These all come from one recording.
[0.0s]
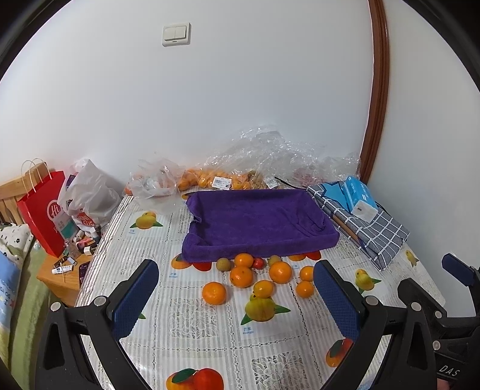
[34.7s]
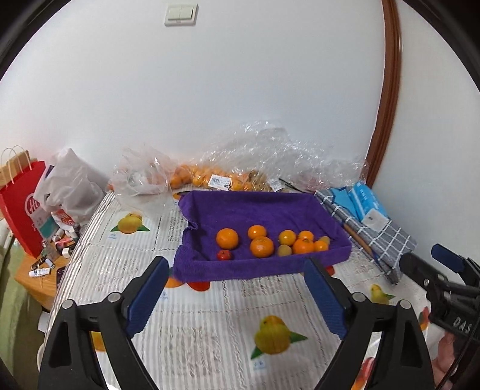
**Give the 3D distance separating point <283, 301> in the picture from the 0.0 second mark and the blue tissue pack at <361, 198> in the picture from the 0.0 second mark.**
roughly 37.3 cm

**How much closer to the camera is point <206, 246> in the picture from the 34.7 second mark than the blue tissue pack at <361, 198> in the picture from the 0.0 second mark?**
13.3 cm

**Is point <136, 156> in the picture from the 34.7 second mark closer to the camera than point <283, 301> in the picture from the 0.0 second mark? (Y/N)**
N

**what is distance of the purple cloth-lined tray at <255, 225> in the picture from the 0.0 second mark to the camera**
roughly 45.2 cm

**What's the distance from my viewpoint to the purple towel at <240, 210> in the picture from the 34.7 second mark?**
roughly 44.3 cm

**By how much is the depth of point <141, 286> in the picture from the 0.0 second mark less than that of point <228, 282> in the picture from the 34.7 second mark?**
19.8 cm

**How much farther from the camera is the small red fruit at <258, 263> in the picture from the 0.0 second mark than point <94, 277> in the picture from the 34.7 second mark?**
12.1 cm

